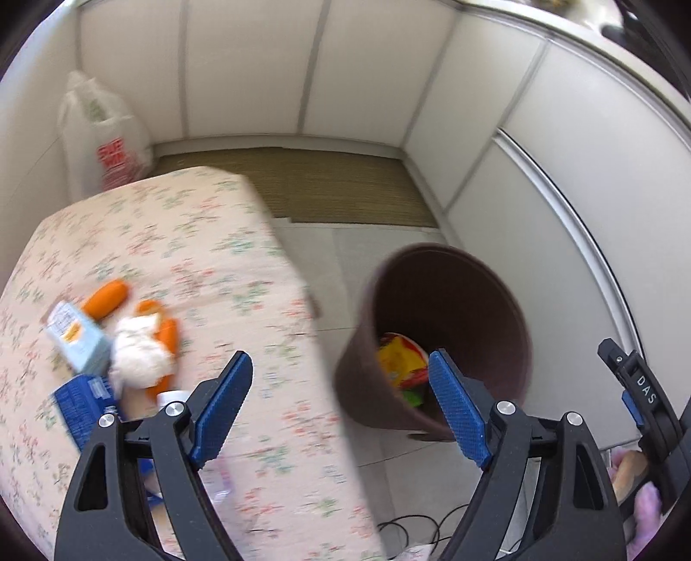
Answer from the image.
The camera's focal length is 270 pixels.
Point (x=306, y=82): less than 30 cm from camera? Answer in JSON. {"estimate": false}
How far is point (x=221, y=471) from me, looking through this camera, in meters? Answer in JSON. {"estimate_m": 0.186}
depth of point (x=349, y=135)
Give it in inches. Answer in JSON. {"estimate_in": 34.1}
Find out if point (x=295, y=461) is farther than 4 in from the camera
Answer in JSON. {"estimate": true}
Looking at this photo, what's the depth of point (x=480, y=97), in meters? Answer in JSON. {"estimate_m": 0.504}
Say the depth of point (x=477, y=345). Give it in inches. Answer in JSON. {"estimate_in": 16.0}
